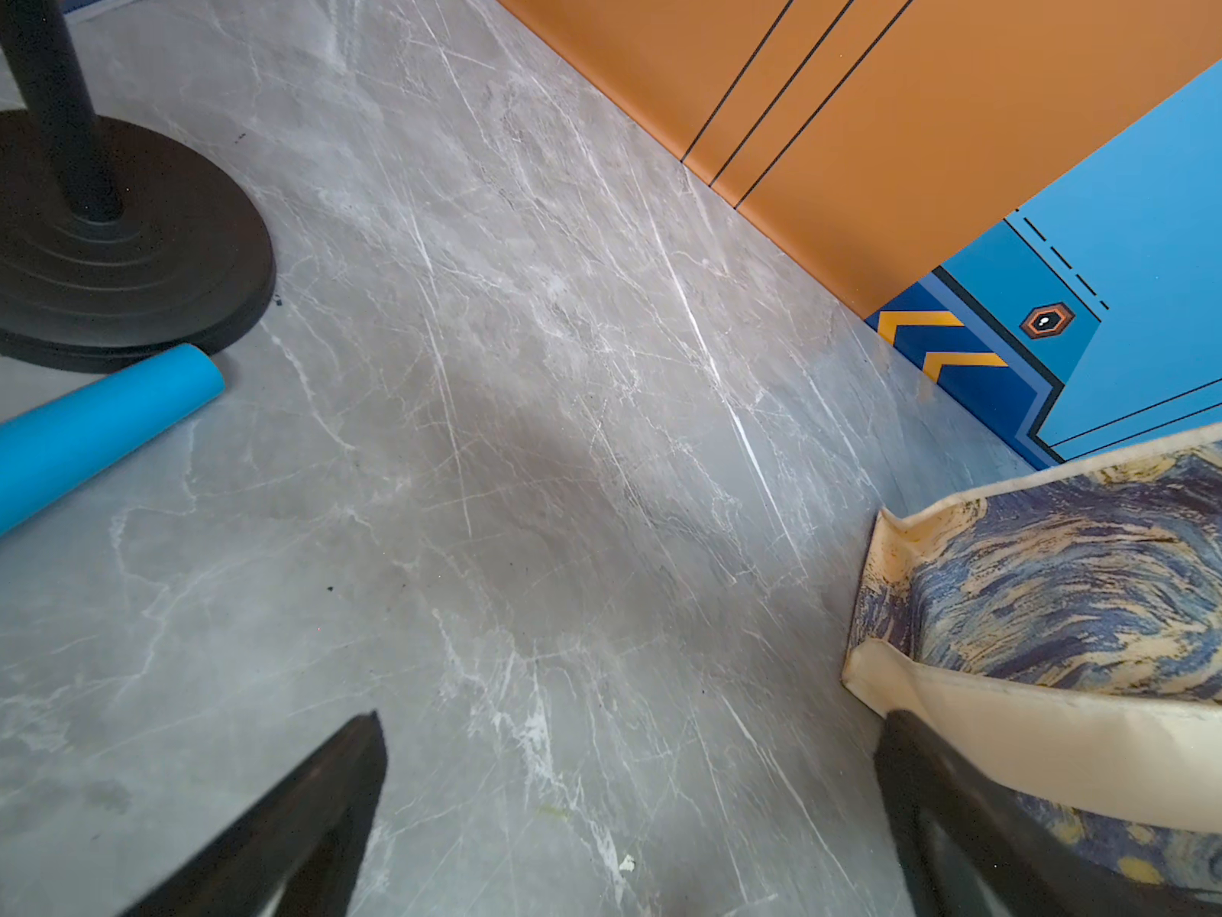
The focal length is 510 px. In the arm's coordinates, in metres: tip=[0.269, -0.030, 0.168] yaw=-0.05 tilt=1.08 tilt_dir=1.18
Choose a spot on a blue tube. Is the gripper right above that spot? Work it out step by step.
Blue tube: at (60, 452)
Going straight down, the gripper lands at: (433, 752)
Gap right in the image ≈ -0.140 m
Gap up in the image ≈ 0.080 m
Image right, in the arm's axes = (cos(yaw), sin(yaw)) = (cos(-0.05), sin(-0.05)) = (0.999, -0.050)
Image up, in the arm's axes = (-sin(yaw), cos(yaw)) = (0.050, 0.999)
Move = gap right · image right + gap up · image up = -0.140 · (0.999, -0.050) + 0.080 · (0.050, 0.999) = (-0.136, 0.087) m
Goal = tip + move = (0.269, -0.030) + (-0.136, 0.087) = (0.133, 0.057) m
Distance to move = √((-0.136)² + 0.087²) = 0.161 m
Lined up (within 0.02 m)? 0.161 ≥ 0.02, so no
